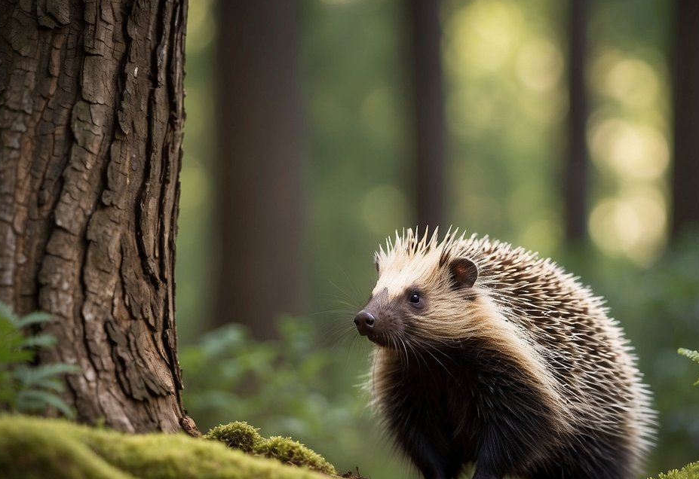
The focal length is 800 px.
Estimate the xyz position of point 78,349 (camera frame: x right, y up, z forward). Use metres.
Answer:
(-1.29, -0.52, 3.88)

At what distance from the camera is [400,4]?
19.5 meters

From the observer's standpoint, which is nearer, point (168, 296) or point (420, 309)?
point (168, 296)

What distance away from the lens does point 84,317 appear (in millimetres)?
3955

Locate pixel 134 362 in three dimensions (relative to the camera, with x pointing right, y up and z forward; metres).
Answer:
(-1.08, -0.62, 4.08)

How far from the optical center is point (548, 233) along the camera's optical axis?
32.0 m

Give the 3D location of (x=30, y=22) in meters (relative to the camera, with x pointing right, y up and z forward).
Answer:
(-1.62, 1.10, 4.19)

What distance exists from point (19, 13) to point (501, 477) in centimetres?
421

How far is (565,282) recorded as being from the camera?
261 inches

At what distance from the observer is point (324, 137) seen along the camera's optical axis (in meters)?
25.6

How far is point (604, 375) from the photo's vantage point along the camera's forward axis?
20.4 feet

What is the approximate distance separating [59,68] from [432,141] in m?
13.1

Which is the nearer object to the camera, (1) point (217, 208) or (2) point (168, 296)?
(2) point (168, 296)

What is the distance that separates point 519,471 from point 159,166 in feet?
10.9

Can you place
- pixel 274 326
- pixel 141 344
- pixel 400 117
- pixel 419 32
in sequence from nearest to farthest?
1. pixel 141 344
2. pixel 274 326
3. pixel 419 32
4. pixel 400 117

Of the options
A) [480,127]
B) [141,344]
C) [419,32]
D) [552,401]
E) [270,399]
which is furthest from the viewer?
[480,127]

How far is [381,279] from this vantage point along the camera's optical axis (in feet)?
21.2

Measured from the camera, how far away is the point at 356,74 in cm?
2448

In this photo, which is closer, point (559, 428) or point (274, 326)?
point (559, 428)

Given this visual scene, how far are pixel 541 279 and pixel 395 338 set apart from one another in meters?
1.37

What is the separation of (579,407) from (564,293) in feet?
3.17

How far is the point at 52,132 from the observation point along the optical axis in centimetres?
410

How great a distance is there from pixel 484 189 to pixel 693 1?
51.1ft
